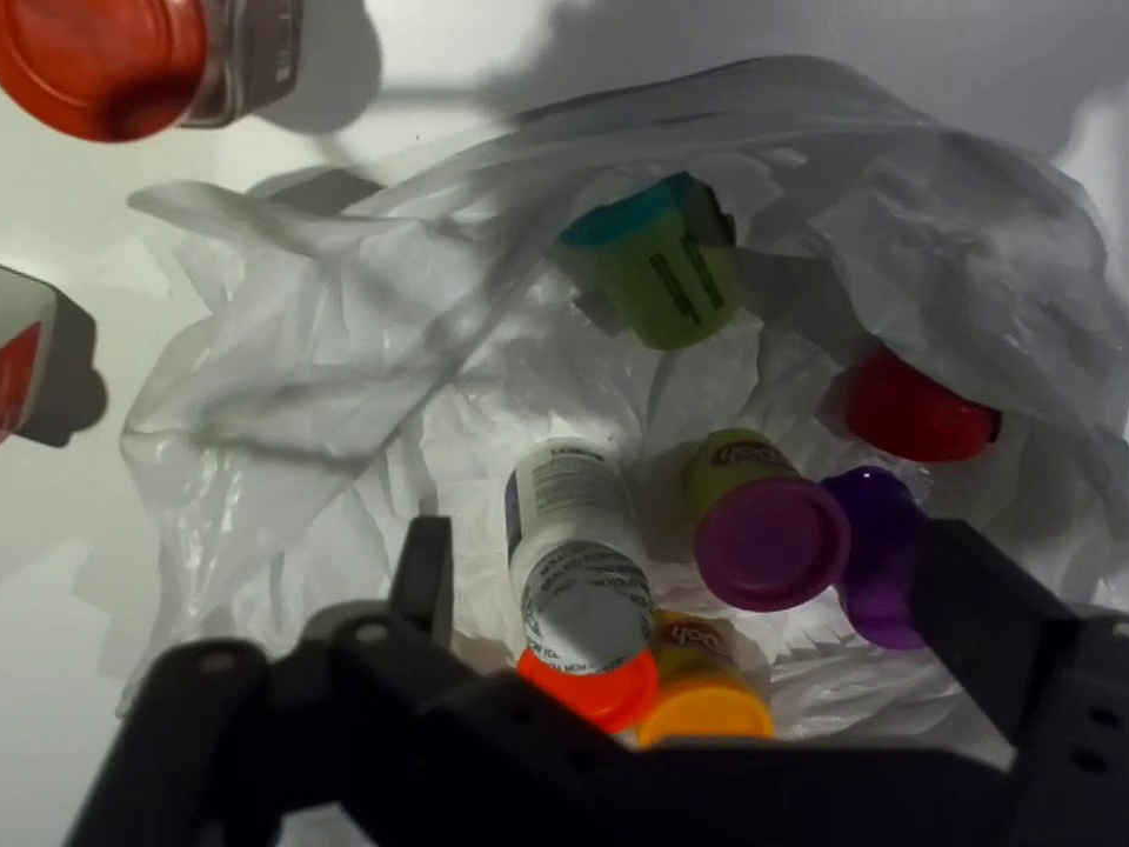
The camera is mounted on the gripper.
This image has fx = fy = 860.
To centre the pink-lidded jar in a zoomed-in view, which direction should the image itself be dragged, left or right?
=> right
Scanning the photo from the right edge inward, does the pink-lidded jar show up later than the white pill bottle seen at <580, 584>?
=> yes
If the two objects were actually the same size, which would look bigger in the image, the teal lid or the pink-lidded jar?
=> the pink-lidded jar
